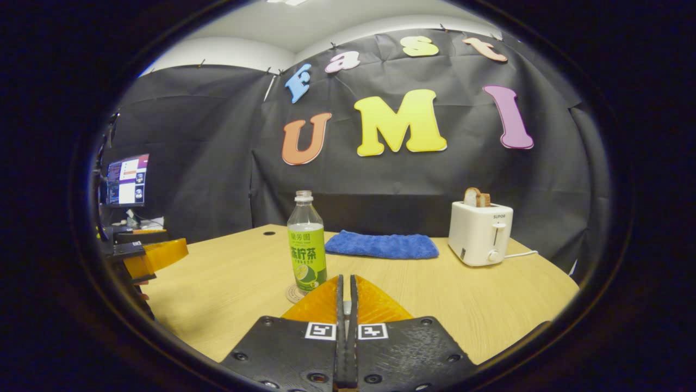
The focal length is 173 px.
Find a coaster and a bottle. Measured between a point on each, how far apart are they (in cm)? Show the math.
Coaster: pixel (292, 294), depth: about 25.9 cm
Bottle: pixel (307, 250), depth: about 24.2 cm
Gap in the image plane: about 11.8 cm
Depth gap = 25.9 - 24.2 = 1.7 cm
Distance = sqrt(gap in the image plane^2 + depth gap^2) = sqrt(11.8^2 + 1.7^2) = 11.9 cm
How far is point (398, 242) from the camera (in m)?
0.511
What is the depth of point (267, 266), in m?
0.374
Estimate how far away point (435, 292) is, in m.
0.252
